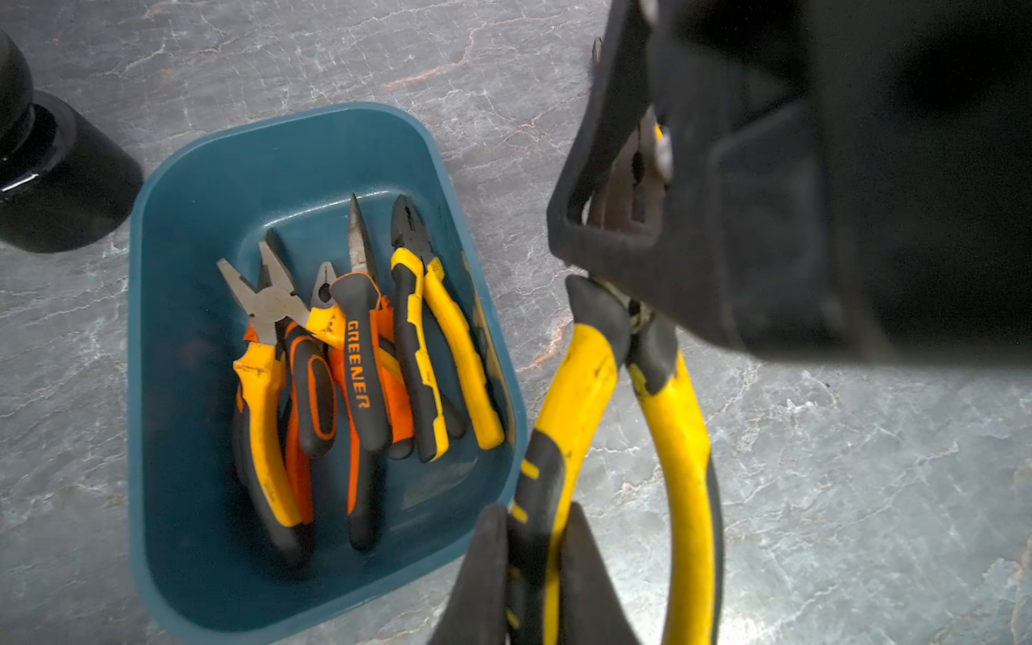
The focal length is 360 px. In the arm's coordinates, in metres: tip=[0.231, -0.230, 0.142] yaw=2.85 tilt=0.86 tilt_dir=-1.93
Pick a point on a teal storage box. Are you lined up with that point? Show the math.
Teal storage box: pixel (167, 280)
Where the gripper would land if lowered vertically: (503, 498)
Offset right in the picture ≈ -0.181 m
Offset up in the picture ≈ 0.100 m
Picture right, in the arm's axes = (cos(yaw), sin(yaw)) = (cos(2.85), sin(2.85)) = (-0.958, 0.287)
Picture up, in the arm's axes = (-sin(yaw), cos(yaw)) = (-0.287, -0.958)
Move = offset right × picture right + offset up × picture up = -0.181 × (-0.958, 0.287) + 0.100 × (-0.287, -0.958) = (0.145, -0.148) m
Goal = tip + move = (0.231, -0.230) + (0.145, -0.148) = (0.376, -0.378) m
Distance to move = √(0.145² + (-0.148)²) = 0.207 m
Lined up (within 0.02 m)? 0.207 ≥ 0.02, so no
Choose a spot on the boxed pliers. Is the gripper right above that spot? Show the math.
Boxed pliers: pixel (358, 358)
Where the gripper would land if lowered vertically: (503, 498)
Offset right in the picture ≈ -0.075 m
Offset up in the picture ≈ 0.061 m
Picture right, in the arm's axes = (cos(yaw), sin(yaw)) = (cos(2.85), sin(2.85)) = (-0.958, 0.287)
Picture up, in the arm's axes = (-sin(yaw), cos(yaw)) = (-0.287, -0.958)
Move = offset right × picture right + offset up × picture up = -0.075 × (-0.958, 0.287) + 0.061 × (-0.287, -0.958) = (0.054, -0.080) m
Goal = tip + move = (0.231, -0.230) + (0.054, -0.080) = (0.285, -0.310) m
Distance to move = √(0.054² + (-0.080)²) = 0.097 m
Lined up (within 0.02 m)? 0.097 ≥ 0.02, so no
